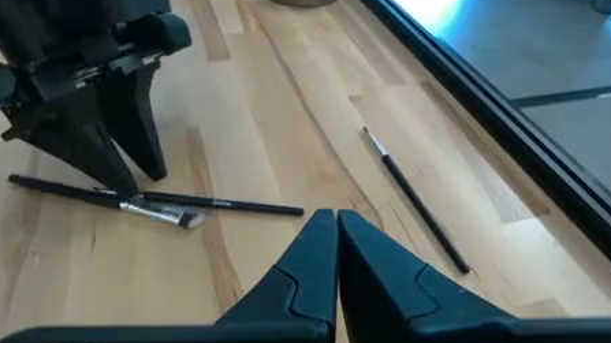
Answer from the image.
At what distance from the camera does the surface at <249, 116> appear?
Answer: Close to 36.5 cm.
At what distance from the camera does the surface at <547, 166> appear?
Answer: Close to 31.7 cm.
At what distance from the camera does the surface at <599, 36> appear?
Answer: Close to 251.2 cm.
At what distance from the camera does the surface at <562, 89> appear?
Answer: Close to 206.8 cm.
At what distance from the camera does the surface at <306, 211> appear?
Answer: Close to 29.5 cm.
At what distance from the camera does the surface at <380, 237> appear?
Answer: Close to 8.9 cm.
